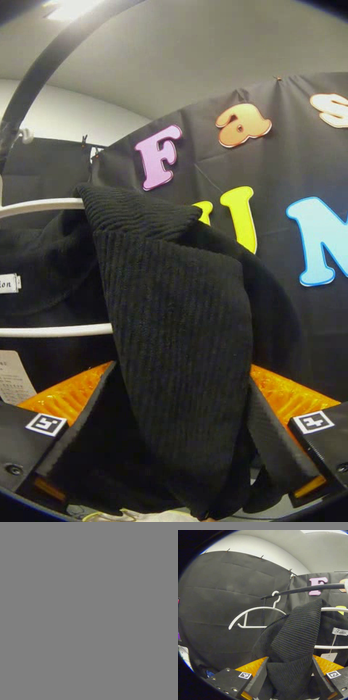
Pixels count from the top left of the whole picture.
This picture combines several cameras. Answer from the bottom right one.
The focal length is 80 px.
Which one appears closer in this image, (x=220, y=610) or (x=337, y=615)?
(x=337, y=615)

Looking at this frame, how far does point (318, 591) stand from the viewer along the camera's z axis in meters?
0.802

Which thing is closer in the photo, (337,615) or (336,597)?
(337,615)

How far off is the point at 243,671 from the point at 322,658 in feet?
0.397

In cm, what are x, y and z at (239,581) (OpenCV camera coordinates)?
(-30.7, -44.5, 87.2)

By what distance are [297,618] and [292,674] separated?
101 millimetres

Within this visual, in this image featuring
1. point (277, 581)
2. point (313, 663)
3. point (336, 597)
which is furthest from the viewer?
point (277, 581)

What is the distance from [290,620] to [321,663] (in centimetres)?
9.3

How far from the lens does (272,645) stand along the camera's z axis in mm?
117

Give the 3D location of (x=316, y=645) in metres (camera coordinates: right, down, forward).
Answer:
(0.104, 0.074, 0.124)

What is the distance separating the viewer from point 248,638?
95.1 cm

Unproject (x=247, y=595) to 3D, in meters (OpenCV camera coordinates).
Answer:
(-0.197, -0.262, 0.920)

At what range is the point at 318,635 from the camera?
0.129 m

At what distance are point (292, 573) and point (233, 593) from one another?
42.11 inches

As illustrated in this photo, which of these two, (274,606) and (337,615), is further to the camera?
(274,606)

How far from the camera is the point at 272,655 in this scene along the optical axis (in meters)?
0.125

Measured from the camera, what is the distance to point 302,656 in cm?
8.6

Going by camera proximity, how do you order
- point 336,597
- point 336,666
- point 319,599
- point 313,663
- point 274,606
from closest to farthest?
1. point 336,666
2. point 313,663
3. point 319,599
4. point 274,606
5. point 336,597

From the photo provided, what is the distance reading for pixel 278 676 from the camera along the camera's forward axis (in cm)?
8.8

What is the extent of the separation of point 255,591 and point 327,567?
243.5 cm

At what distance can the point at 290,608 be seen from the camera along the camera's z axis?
3.412ft

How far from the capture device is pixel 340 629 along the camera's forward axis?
0.108 m

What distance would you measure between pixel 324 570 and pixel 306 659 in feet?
9.752
